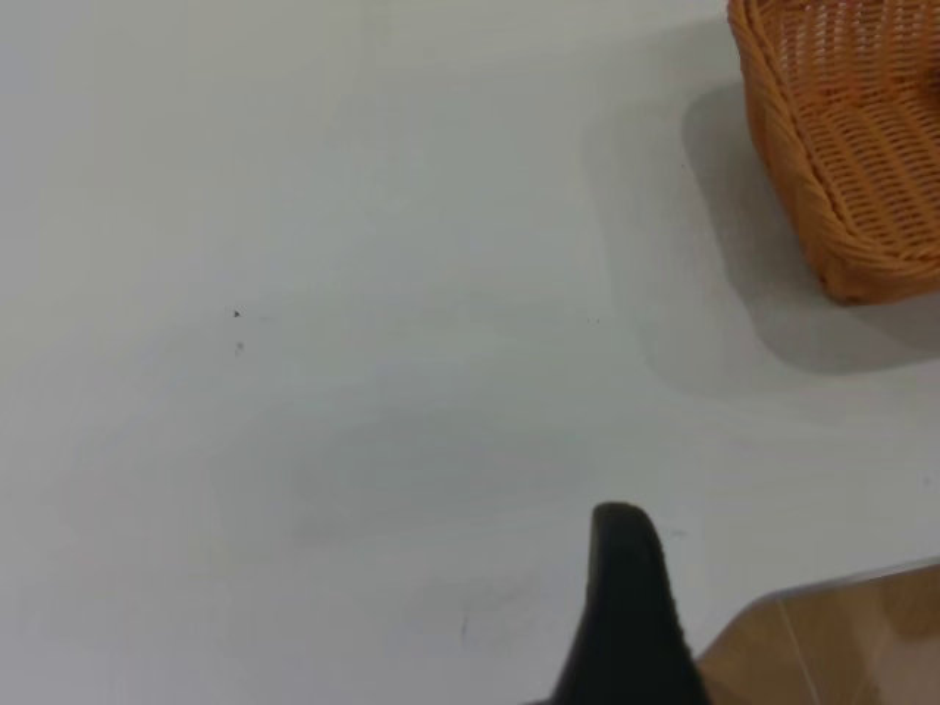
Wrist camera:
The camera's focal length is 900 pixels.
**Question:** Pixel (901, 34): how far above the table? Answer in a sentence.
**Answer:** Pixel (901, 34) is 42 millimetres above the table.

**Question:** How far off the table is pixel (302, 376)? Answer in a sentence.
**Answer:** Relative to the table, the height of pixel (302, 376) is 0 millimetres.

